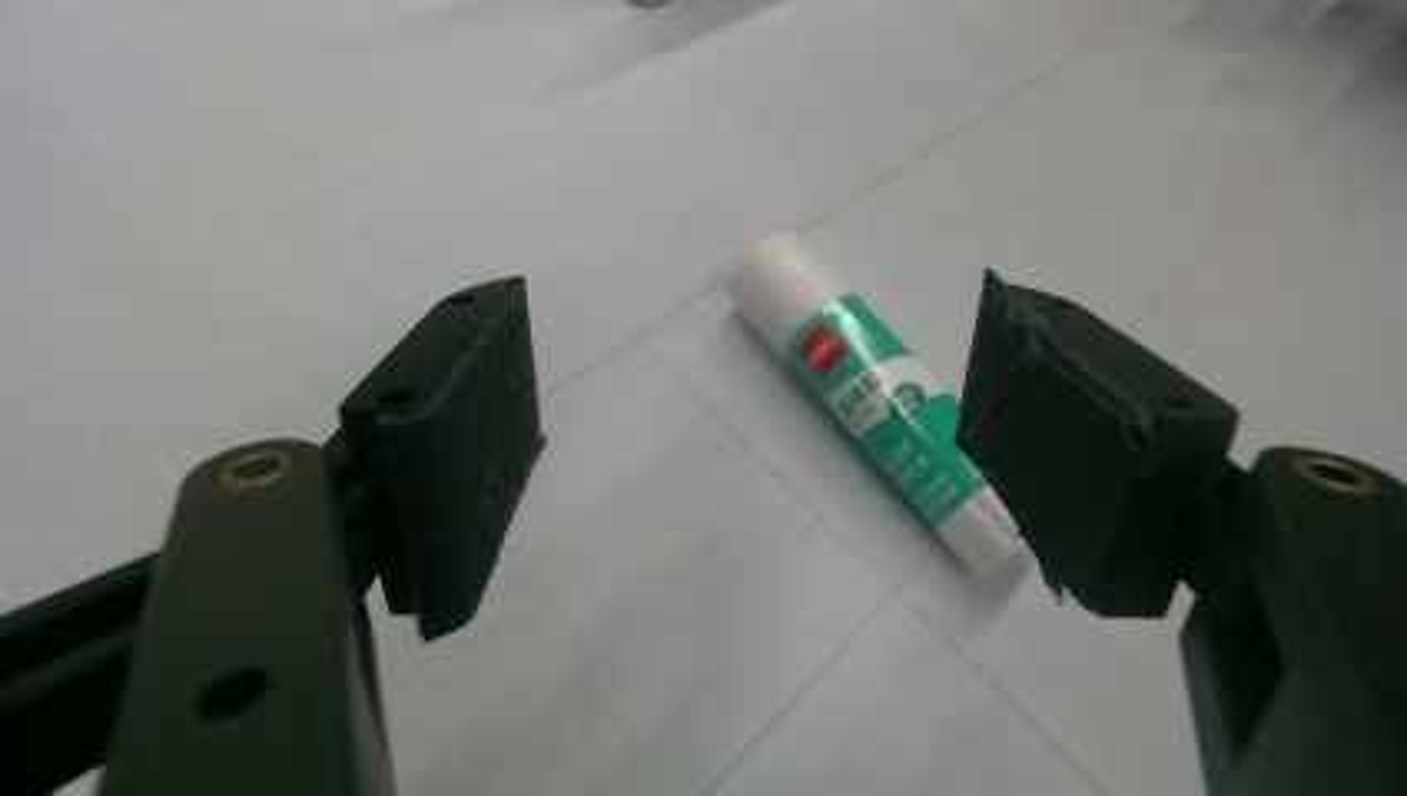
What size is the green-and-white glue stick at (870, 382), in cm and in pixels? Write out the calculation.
Actual size ≈ 9.4 cm
Opposite edges: (753, 250), (1018, 547)
Apparent size = sqrt((1018 - 753)^2 + (547 - 250)^2) = 398 px
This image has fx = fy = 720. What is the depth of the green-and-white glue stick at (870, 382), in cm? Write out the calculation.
Depth = focal length * actual size / apparent size = 720 * 9.4 / 398 = 17.0 cm
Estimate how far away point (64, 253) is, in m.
0.183
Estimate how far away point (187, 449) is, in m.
0.160
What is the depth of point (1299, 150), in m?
0.287
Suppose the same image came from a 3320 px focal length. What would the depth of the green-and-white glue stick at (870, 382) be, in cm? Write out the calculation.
Depth = focal length * actual size / apparent size = 3320 * 9.4 / 398 = 78.4 cm
